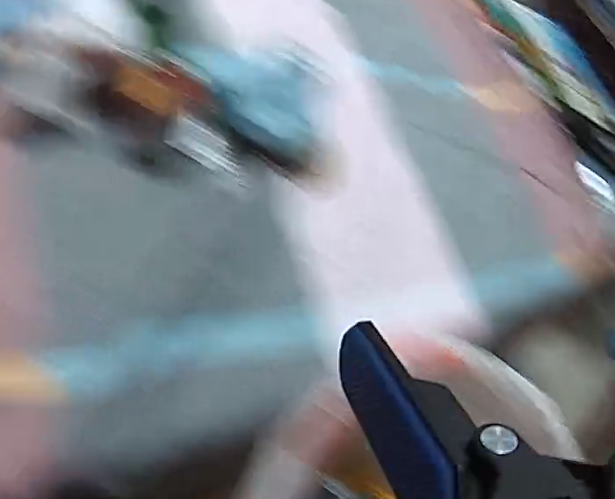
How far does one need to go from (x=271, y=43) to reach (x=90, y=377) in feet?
0.96

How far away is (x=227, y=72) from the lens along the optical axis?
29.7cm

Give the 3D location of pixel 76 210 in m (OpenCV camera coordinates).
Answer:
(-0.113, -0.019, 0.249)

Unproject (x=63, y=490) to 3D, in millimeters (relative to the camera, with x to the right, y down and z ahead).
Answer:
(-91, 101, 188)

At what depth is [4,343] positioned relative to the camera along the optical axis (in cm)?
20.0

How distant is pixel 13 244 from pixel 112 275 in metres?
0.05

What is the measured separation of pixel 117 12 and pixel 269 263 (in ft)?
0.53

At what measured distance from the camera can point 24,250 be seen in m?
0.22

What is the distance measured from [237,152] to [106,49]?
0.334 ft

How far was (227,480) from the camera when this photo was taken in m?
0.23

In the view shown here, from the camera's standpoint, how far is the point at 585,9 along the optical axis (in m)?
0.93

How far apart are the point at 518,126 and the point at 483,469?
528 millimetres

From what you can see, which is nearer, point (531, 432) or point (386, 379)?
point (386, 379)

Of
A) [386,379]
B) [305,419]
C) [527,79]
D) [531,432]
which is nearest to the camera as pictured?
[386,379]

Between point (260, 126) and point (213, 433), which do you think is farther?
point (260, 126)

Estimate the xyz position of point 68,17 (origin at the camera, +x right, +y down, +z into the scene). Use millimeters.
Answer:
(-118, -120, 238)

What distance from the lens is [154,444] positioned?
0.21 m

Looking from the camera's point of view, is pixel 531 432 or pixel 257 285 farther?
pixel 531 432

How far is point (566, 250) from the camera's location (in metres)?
0.46

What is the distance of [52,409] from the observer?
0.648 feet

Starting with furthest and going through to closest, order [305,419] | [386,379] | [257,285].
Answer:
[257,285] → [305,419] → [386,379]

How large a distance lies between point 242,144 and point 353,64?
16.6 cm

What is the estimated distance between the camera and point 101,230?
251 millimetres
